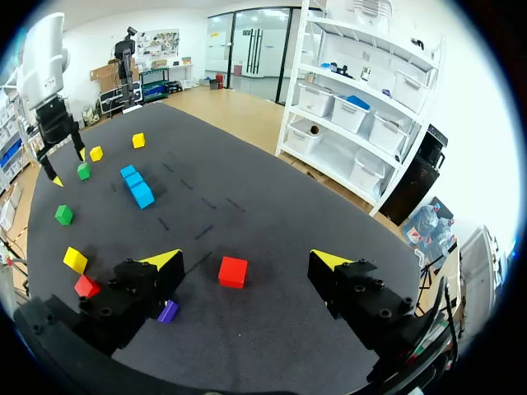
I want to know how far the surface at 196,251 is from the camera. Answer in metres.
0.230 metres.
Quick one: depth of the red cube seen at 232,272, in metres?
0.187 metres.
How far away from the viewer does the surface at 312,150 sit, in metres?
1.539 metres.
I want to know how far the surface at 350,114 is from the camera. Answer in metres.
1.038 metres.
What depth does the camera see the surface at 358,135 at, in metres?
1.077 metres.
